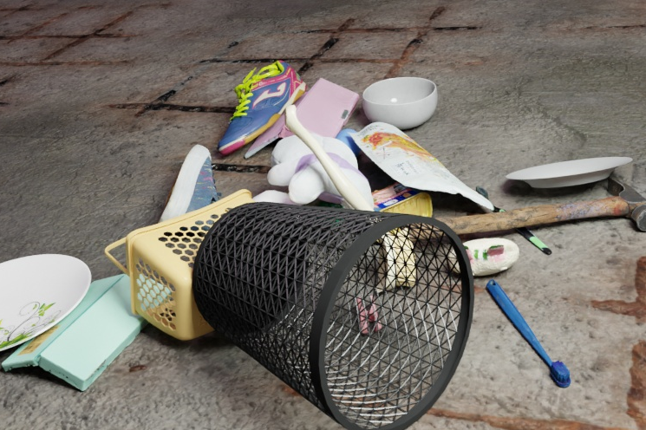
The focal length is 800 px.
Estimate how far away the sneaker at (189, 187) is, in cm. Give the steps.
Edges: (198, 144), (167, 220)
True span parallel to the image plane ≈ 12.9 cm
Span in the image = sqrt((198 - 167)^2 + (220 - 144)^2) = 82 px
Distance = focal length * true span / span in the image = 800 * 12.9 / 82 = 125.9 cm
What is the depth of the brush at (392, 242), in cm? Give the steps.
Edges: (292, 104), (395, 288)
True span parallel to the image plane ≈ 26.0 cm
Span in the image = sqrt((395 - 292)^2 + (288 - 104)^2) = 211 px
Distance = focal length * true span / span in the image = 800 * 26.0 / 211 = 98.6 cm
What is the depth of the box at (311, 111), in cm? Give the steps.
Edges: (246, 157), (327, 80)
True span parallel to the image plane ≈ 20.4 cm
Span in the image = sqrt((327 - 246)^2 + (157 - 80)^2) = 112 px
Distance = focal length * true span / span in the image = 800 * 20.4 / 112 = 145.7 cm
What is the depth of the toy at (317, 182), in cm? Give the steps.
Edges: (266, 177), (366, 178)
True span parallel to the image plane ≈ 13.8 cm
Span in the image = sqrt((366 - 266)^2 + (178 - 177)^2) = 100 px
Distance = focal length * true span / span in the image = 800 * 13.8 / 100 = 110.4 cm
